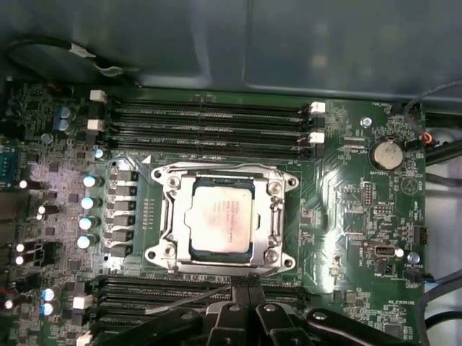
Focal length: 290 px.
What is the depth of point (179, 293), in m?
0.193
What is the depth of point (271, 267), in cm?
19.3
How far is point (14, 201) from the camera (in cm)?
18.9
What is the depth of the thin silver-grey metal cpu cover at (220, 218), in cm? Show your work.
True size ≈ 8.3 cm
Opposite edges: (161, 216), (283, 221)
Apparent size = √((283 − 161)² + (221 − 216)²) = 122 px
Distance = focal length × true size ÷ apparent size = 290 × 8.3 ÷ 122 = 19.7 cm
